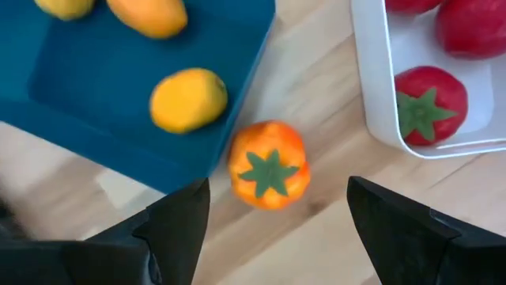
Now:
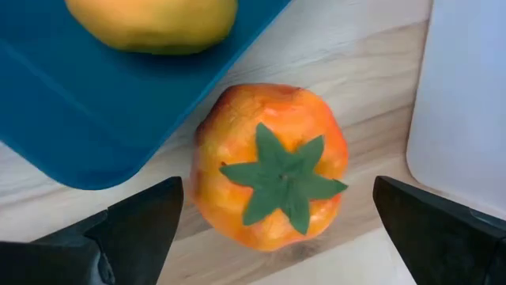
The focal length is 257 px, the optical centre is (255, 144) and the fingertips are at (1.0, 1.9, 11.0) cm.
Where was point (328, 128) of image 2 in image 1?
[283, 140]
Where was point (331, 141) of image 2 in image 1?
[286, 147]
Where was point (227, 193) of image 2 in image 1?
[245, 186]
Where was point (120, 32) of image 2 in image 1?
[178, 128]
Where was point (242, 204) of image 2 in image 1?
[253, 189]
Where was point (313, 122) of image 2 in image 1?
[274, 140]
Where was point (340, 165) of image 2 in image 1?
[294, 158]
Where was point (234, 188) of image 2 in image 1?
[247, 183]
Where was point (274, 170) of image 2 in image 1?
[262, 170]
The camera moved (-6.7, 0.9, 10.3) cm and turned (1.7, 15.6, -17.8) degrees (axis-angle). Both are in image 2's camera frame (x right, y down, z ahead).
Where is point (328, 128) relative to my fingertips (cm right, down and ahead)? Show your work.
Match in image 1: (283, 140)
Lens distortion: small
Corrected for the turn = (283, 140) rotated by (-1.7, -15.6, 17.8) degrees = (212, 145)
Parallax in x = 212 - 328 = -116 px
Pixels from centre = 212 - 255 = -43 px
Depth = (focal length × move right - pixels from centre × move ahead) / parallax = (257 × (-6.7) - (-43) × 10.3) / (-116) = (-1721.9 - (-442.9)) / (-116) = -1279 / (-116) = 11.0 cm
Right of the camera = (x - centre x) × depth / focal length = (328 - 255) × 11.0 / 257 = 3.1 cm
Down from the camera = (y - centre y) × depth / focal length = (128 - 144) × 11.0 / 257 = -0.7 cm
From the fingertips = (right, down, depth) - fingertips = (3.1, -0.7, 11.0) - (1.0, 1.9, 11.0) = (2.1, -2.6, 0.0) cm
Between the fingers? no
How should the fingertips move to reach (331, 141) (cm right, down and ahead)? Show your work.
Match in image 1: (286, 147)
Lens distortion: small
Corrected for the turn = (286, 147) rotated by (-1.7, -15.6, 17.8) degrees = (213, 153)
Parallax in x = 213 - 331 = -118 px
Pixels from centre = 213 - 255 = -42 px
Depth = (focal length × move right - pixels from centre × move ahead) / parallax = (257 × (-6.7) - (-42) × 10.3) / (-118) = (-1721.9 - (-432.6)) / (-118) = -1289.3 / (-118) = 10.9 cm
Right of the camera = (x - centre x) × depth / focal length = (331 - 255) × 10.9 / 257 = 3.2 cm
Down from the camera = (y - centre y) × depth / focal length = (141 - 144) × 10.9 / 257 = -0.1 cm
From the fingertips = (right, down, depth) - fingertips = (3.2, -0.1, 10.9) - (1.0, 1.9, 11.0) = (2.2, -2.0, -0.1) cm
Between the fingers? no
